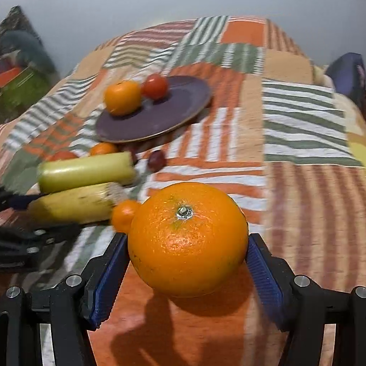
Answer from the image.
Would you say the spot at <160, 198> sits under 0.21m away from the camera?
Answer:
Yes.
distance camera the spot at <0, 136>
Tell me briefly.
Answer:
Looks like 0.369m.
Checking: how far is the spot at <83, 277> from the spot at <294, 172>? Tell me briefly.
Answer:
approx 0.209m
